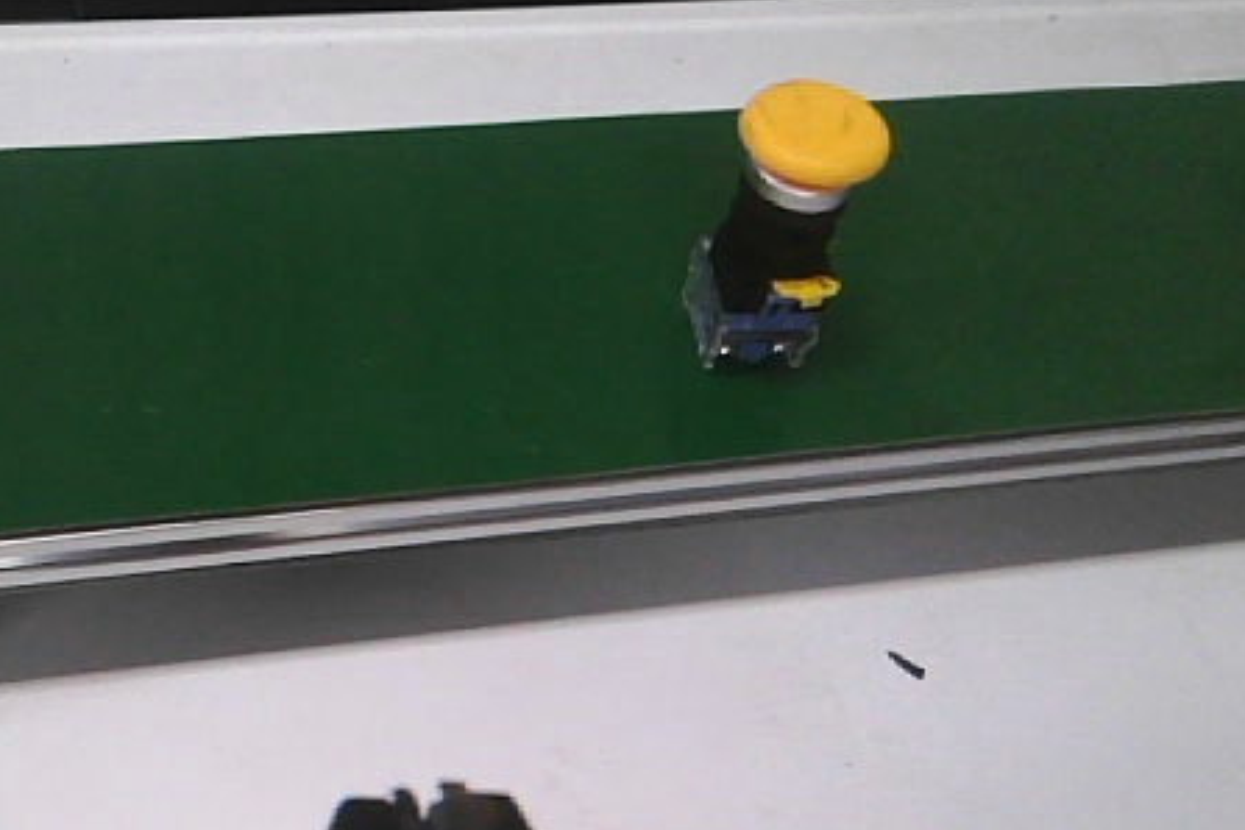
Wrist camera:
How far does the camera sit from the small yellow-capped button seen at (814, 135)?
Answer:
0.348 metres.
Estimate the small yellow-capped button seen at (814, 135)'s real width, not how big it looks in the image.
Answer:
Maybe 0.037 metres.
